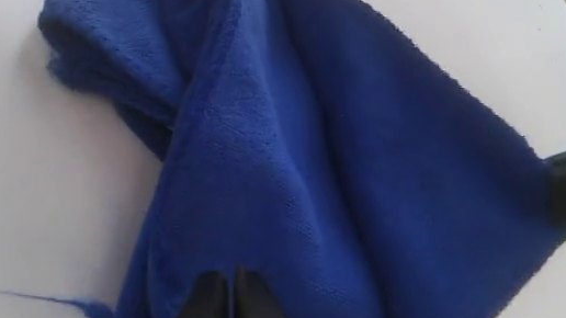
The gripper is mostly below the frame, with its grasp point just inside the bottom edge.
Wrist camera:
Input: How should I move, left or right, to get my gripper in line with the blue towel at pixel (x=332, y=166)?
Output: right
